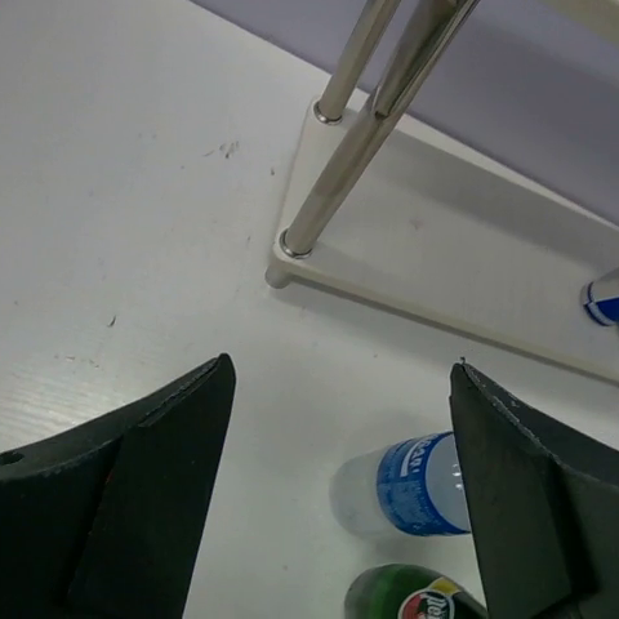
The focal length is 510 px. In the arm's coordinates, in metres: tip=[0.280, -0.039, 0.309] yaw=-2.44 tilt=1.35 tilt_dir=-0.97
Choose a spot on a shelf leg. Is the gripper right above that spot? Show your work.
Shelf leg: at (432, 26)
Spot straight below the gripper: (194, 483)
Gap right in the image ~ 0.040 m
Gap up in the image ~ 0.177 m
Image right, in the arm's axes = (cos(yaw), sin(yaw)) = (cos(-2.44), sin(-2.44)) = (-0.764, -0.645)
Image up, in the arm's axes = (-sin(yaw), cos(yaw)) = (0.645, -0.764)
Move = gap right * image right + gap up * image up = 0.040 * (-0.764, -0.645) + 0.177 * (0.645, -0.764) = (0.084, -0.161) m
Target = tip + move = (0.280, -0.039) + (0.084, -0.161) = (0.364, -0.200) m
Distance to move = sqrt(0.084**2 + (-0.161)**2) = 0.182 m
Lined up (within 0.02 m)? 0.182 >= 0.02, so no
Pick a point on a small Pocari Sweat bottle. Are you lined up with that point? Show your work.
Small Pocari Sweat bottle: at (404, 486)
Spot straight below the gripper: (194, 483)
Gap right in the image ~ 0.111 m
Gap up in the image ~ -0.008 m
Image right, in the arm's axes = (cos(yaw), sin(yaw)) = (cos(-2.44), sin(-2.44)) = (-0.764, -0.645)
Image up, in the arm's axes = (-sin(yaw), cos(yaw)) = (0.645, -0.764)
Move = gap right * image right + gap up * image up = 0.111 * (-0.764, -0.645) + (-0.008) * (0.645, -0.764) = (-0.090, -0.065) m
Target = tip + move = (0.280, -0.039) + (-0.090, -0.065) = (0.190, -0.104) m
Distance to move = sqrt((-0.090)**2 + (-0.065)**2) = 0.111 m
Lined up (within 0.02 m)? 0.111 >= 0.02, so no
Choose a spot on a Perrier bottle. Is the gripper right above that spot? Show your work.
Perrier bottle: at (390, 592)
Spot straight below the gripper: (194, 483)
Gap right in the image ~ 0.133 m
Gap up in the image ~ -0.072 m
Image right, in the arm's axes = (cos(yaw), sin(yaw)) = (cos(-2.44), sin(-2.44)) = (-0.764, -0.645)
Image up, in the arm's axes = (-sin(yaw), cos(yaw)) = (0.645, -0.764)
Move = gap right * image right + gap up * image up = 0.133 * (-0.764, -0.645) + (-0.072) * (0.645, -0.764) = (-0.148, -0.031) m
Target = tip + move = (0.280, -0.039) + (-0.148, -0.031) = (0.132, -0.070) m
Distance to move = sqrt((-0.148)**2 + (-0.031)**2) = 0.151 m
Lined up (within 0.02 m)? 0.151 >= 0.02, so no
